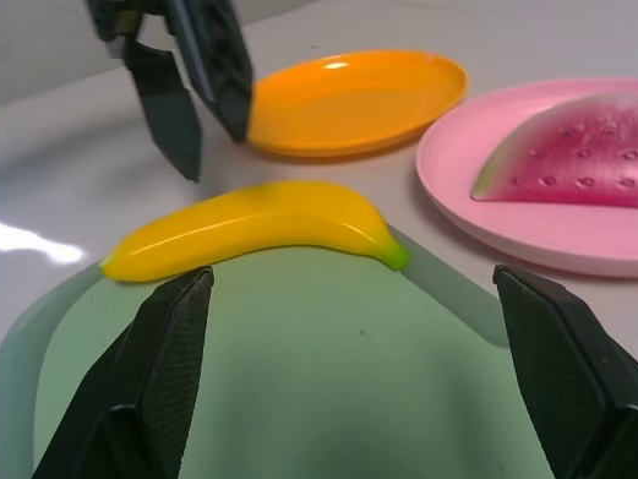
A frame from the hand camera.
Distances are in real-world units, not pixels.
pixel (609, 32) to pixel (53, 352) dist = 52 cm.
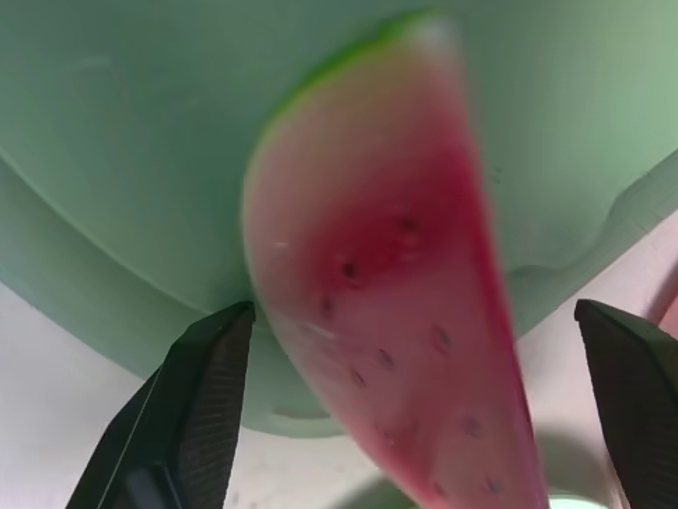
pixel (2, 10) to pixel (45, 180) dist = 3 cm.
